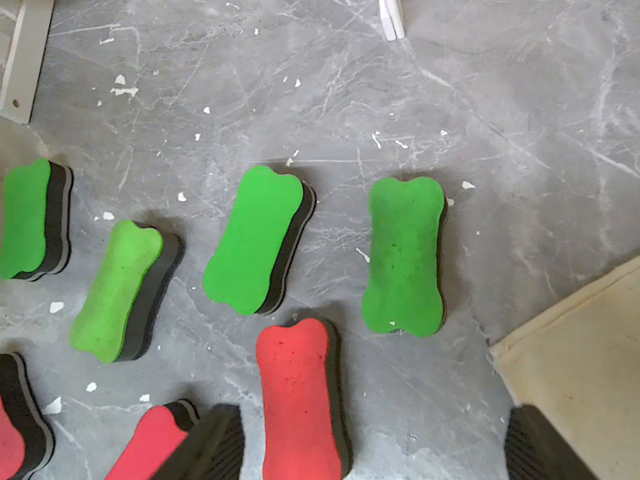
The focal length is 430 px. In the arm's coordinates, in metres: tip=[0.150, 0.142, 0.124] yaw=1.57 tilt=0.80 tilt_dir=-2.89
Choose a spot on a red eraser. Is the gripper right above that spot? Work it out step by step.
Red eraser: pixel (308, 461)
Spot straight below the gripper: (432, 374)
Offset right in the picture ≈ -0.054 m
Offset up in the picture ≈ -0.034 m
Picture right, in the arm's axes = (cos(yaw), sin(yaw)) = (cos(1.57), sin(1.57)) = (0.001, 1.000)
Picture up, in the arm's axes = (-sin(yaw), cos(yaw)) = (-1.000, 0.001)
Move = offset right × picture right + offset up × picture up = -0.054 × (0.001, 1.000) + (-0.034) × (-1.000, 0.001) = (0.034, -0.054) m
Target = tip + move = (0.150, 0.142) + (0.034, -0.054) = (0.184, 0.088) m
Length of the move = √(0.034² + (-0.054)²) = 0.064 m
Lined up (within 0.02 m)? 0.064 ≥ 0.02, so no
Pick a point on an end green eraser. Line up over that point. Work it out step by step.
End green eraser: pixel (111, 329)
Spot straight below the gripper: (432, 374)
Offset right in the picture ≈ -0.171 m
Offset up in the picture ≈ 0.018 m
Picture right, in the arm's axes = (cos(yaw), sin(yaw)) = (cos(1.57), sin(1.57)) = (0.001, 1.000)
Picture up, in the arm's axes = (-sin(yaw), cos(yaw)) = (-1.000, 0.001)
Move = offset right × picture right + offset up × picture up = -0.171 × (0.001, 1.000) + 0.018 × (-1.000, 0.001) = (-0.018, -0.171) m
Target = tip + move = (0.150, 0.142) + (-0.018, -0.171) = (0.132, -0.029) m
Length of the move = √((-0.018)² + (-0.171)²) = 0.172 m
Already lined up (within 0.02 m)? 0.172 ≥ 0.02, so no
